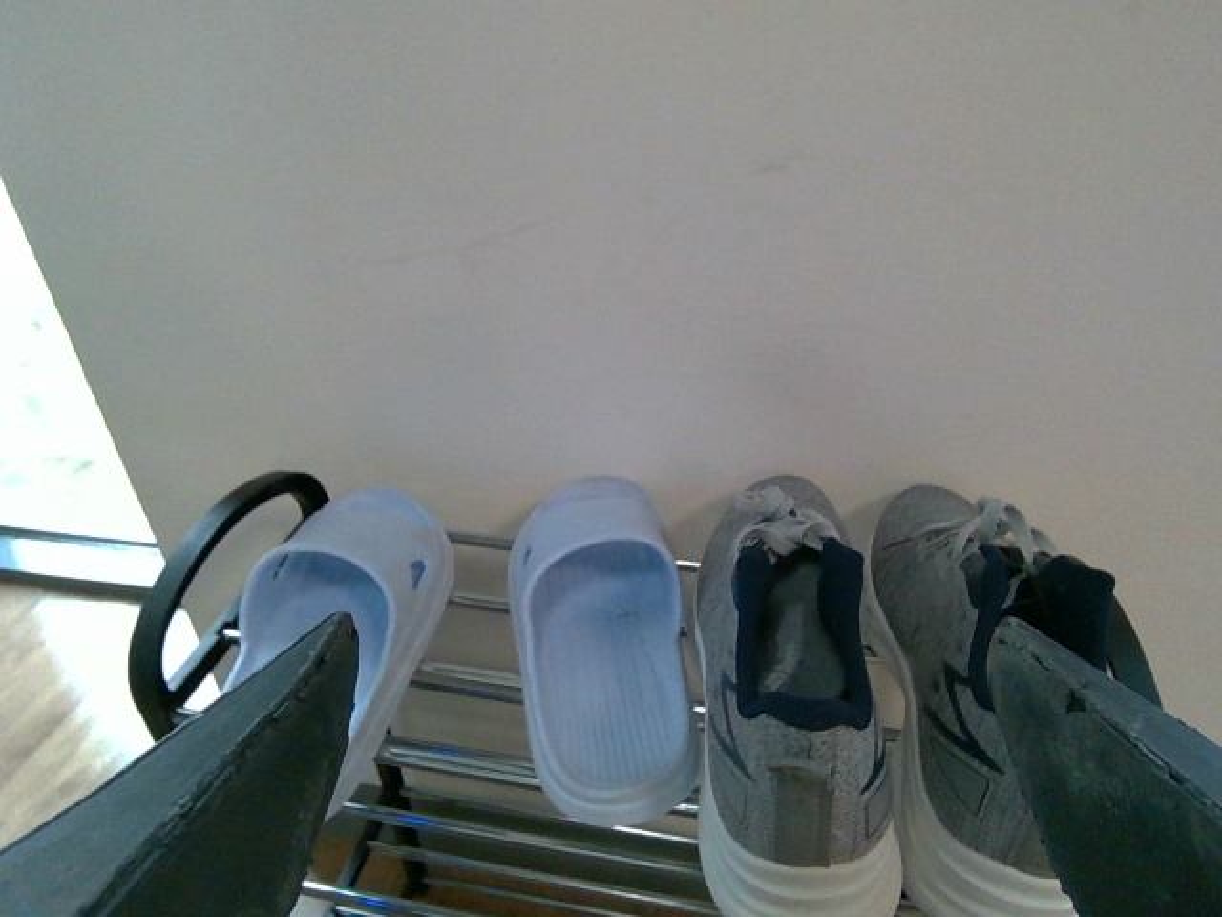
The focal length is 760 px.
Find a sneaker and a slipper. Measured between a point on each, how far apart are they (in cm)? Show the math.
Sneaker: at (795, 797), depth ≈ 26.7 cm
Slipper: at (596, 602), depth ≈ 46.0 cm
Difference in the image plane ≈ 8.2 cm
Depth difference = 46.0 - 26.7 = 19.3 cm
Distance = √(difference in the image plane² + depth difference²) = √(8.2² + 19.3²) = 21.0 cm
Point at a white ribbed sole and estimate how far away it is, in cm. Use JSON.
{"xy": [951, 879], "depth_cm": 29.4}
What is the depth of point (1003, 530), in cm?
37.3
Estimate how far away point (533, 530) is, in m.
0.483
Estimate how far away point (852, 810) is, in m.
0.268
